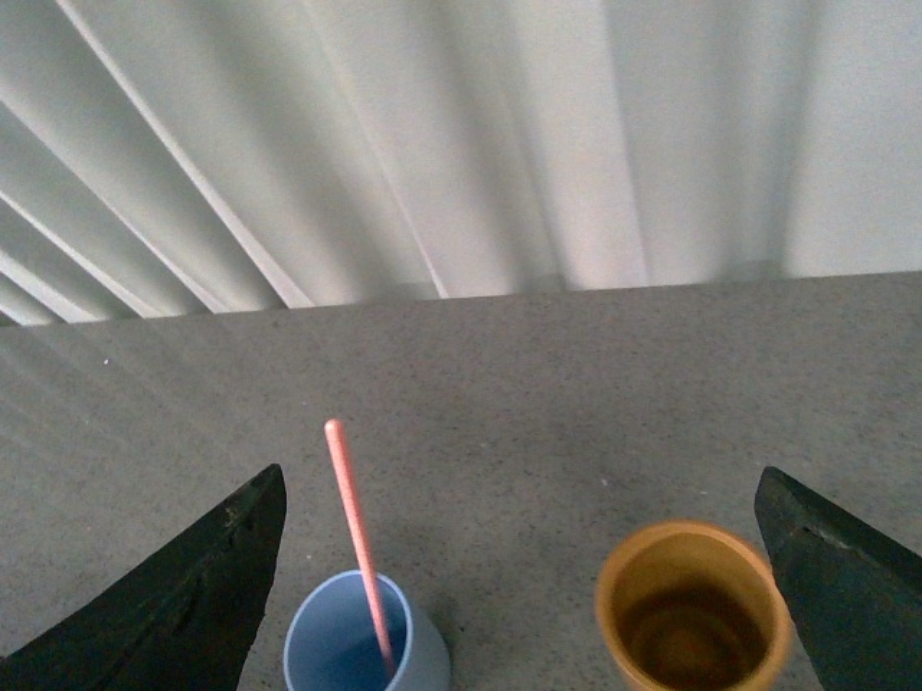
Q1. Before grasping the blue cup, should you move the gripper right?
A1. no

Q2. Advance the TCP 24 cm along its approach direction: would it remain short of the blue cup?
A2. no

